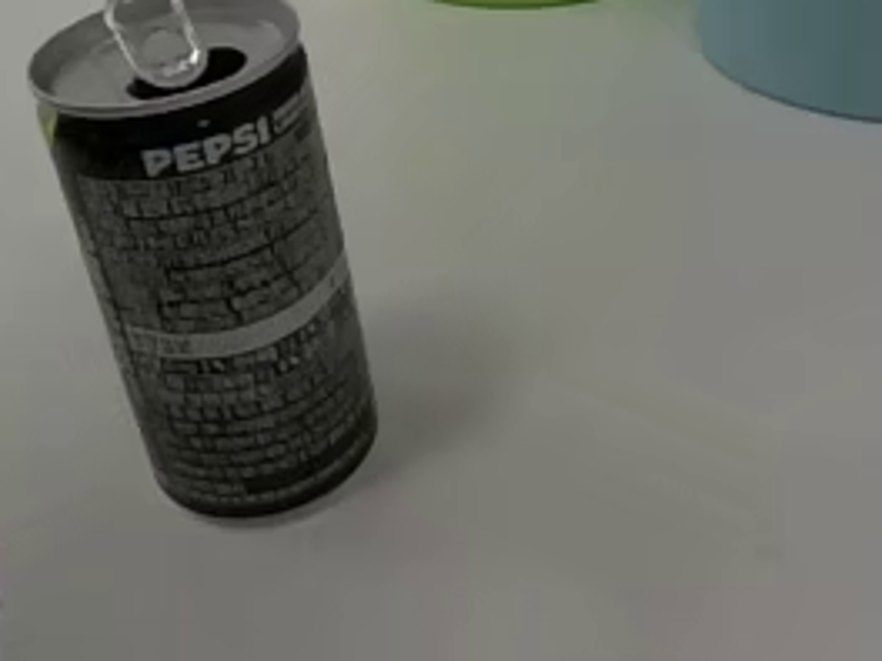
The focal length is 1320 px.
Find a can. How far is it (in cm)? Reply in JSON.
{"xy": [195, 178], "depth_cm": 23.8}
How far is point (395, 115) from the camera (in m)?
0.44
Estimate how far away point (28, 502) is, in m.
0.29
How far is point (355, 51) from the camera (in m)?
0.48
